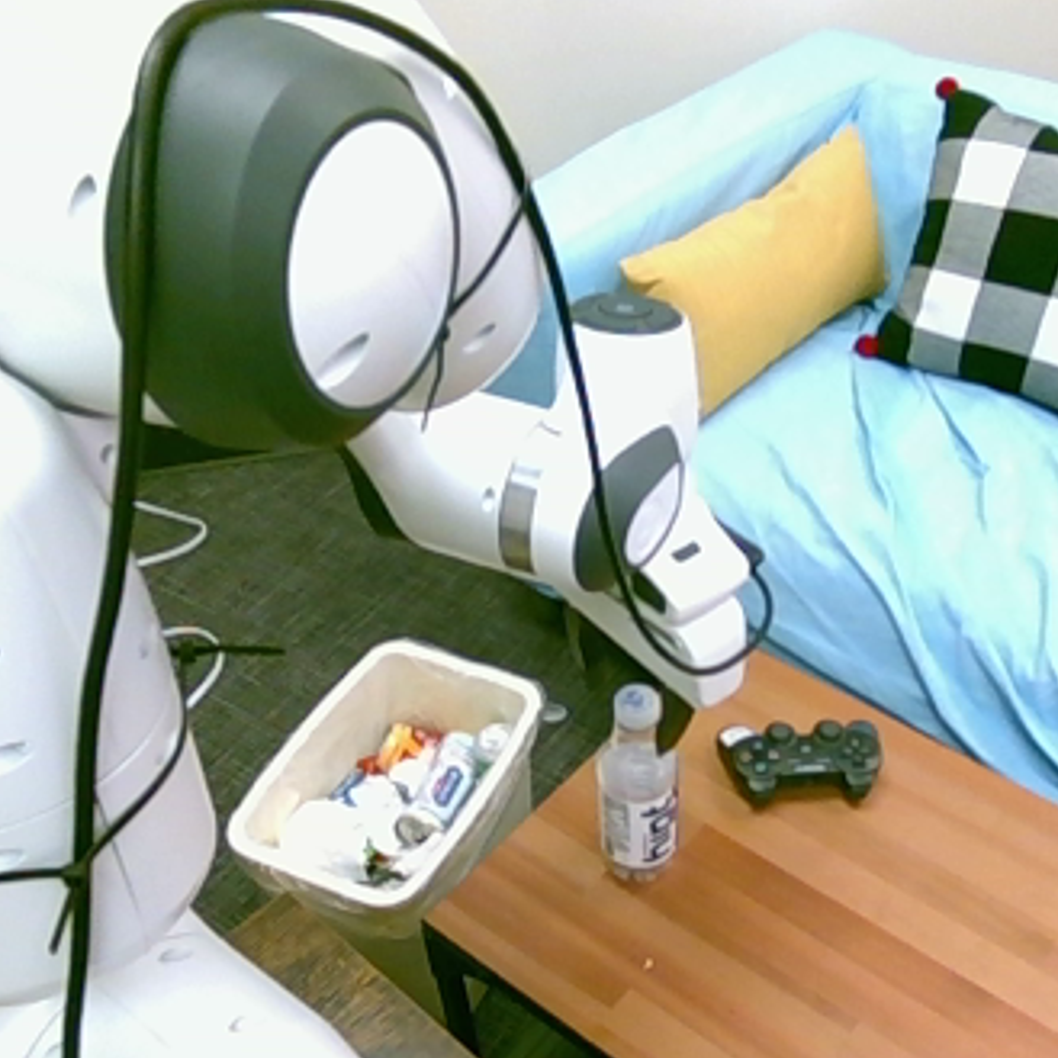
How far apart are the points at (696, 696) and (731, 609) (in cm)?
6.5
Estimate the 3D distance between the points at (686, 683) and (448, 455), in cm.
23.7
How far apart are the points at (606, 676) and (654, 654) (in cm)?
13.8
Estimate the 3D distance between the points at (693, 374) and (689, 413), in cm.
2.3
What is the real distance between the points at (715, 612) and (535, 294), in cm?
33.9
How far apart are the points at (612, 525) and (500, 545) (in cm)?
6.7
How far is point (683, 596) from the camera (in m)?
0.773
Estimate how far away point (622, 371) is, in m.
0.688
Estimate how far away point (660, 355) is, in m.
0.697
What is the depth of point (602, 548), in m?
0.676
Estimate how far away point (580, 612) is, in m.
0.929
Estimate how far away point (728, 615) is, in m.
0.802
